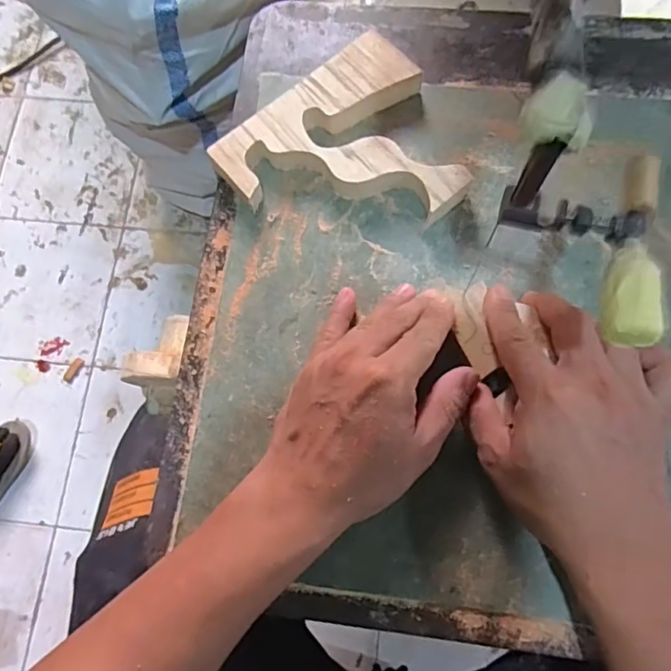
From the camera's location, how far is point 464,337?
352 millimetres

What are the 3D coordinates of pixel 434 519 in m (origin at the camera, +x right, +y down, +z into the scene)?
(0.061, 0.113, 0.342)

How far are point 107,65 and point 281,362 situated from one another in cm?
56.2

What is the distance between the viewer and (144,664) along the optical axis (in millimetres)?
271

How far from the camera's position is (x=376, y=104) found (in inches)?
16.46

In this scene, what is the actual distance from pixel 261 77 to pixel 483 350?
281mm

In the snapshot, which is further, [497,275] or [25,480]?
[25,480]

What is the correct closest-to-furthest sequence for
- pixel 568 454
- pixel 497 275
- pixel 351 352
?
pixel 568 454 < pixel 351 352 < pixel 497 275

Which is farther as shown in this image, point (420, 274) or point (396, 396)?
point (420, 274)

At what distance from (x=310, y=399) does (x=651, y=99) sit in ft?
1.147

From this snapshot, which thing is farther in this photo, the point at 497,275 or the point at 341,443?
the point at 497,275

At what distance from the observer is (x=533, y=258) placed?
1.273 feet

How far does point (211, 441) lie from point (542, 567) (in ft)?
0.714

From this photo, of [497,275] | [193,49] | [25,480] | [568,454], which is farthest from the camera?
[25,480]

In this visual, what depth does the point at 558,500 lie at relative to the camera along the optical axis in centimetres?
28.4

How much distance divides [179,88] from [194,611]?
66.3 cm

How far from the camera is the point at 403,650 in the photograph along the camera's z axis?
3.032 ft

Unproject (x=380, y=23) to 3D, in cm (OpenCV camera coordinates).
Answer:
(3.7, -25.8, 46.0)

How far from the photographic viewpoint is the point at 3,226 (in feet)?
3.851

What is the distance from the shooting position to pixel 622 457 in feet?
0.940

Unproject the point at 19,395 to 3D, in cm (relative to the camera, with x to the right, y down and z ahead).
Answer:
(-61.0, 11.7, 107.4)

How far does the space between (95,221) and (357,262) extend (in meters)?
0.941

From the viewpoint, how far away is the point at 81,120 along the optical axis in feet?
3.990
